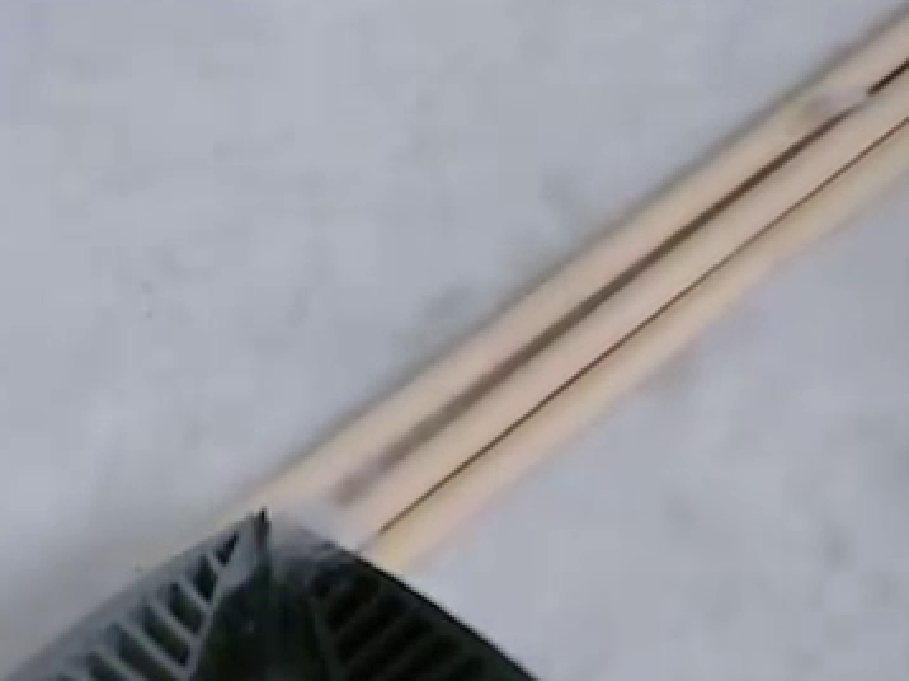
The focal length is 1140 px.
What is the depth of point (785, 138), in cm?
15.6
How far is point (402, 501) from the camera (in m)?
0.14
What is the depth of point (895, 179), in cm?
15.2
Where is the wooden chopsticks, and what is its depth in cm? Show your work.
Position in the image: (717, 214)
Opposite edges: (686, 174), (761, 276)
Apparent size = sqrt((761 - 686)**2 + (276 - 174)**2) = 127 px
Actual size ~ 1.7 cm
Depth = focal length * actual size / apparent size = 1140 * 1.7 / 127 = 15.3 cm
